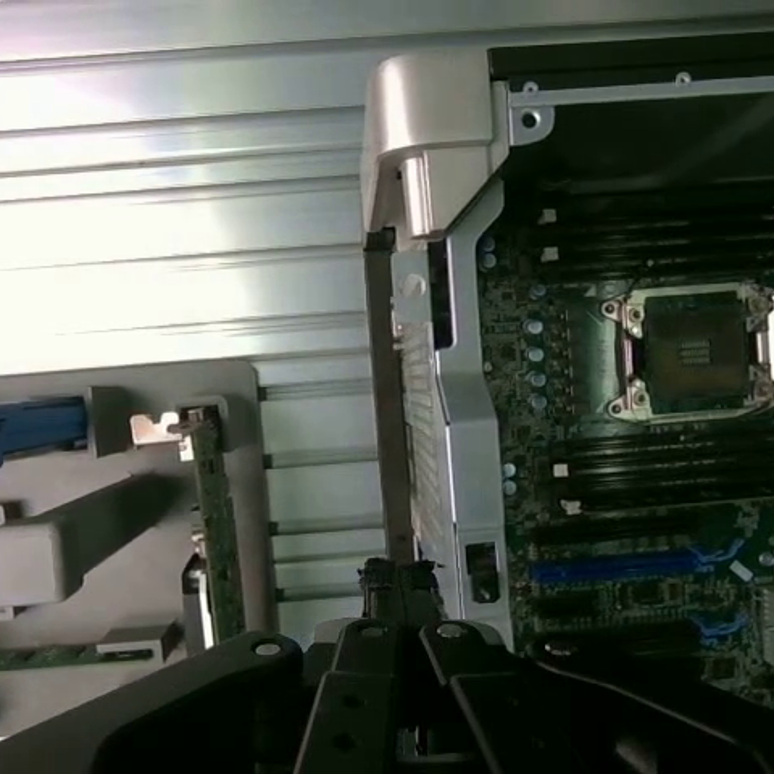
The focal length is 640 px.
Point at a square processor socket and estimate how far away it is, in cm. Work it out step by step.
Location: (692, 342)
Endpoints: (619, 358), (766, 348)
Size in the image = sqrt((766 - 619)**2 + (358 - 348)**2) = 147 px
True size ~ 8.2 cm
Distance = focal length * true size / size in the image = 640 * 8.2 / 147 = 35.7 cm
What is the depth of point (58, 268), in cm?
36.8
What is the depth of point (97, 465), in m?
0.36
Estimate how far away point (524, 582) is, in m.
0.36
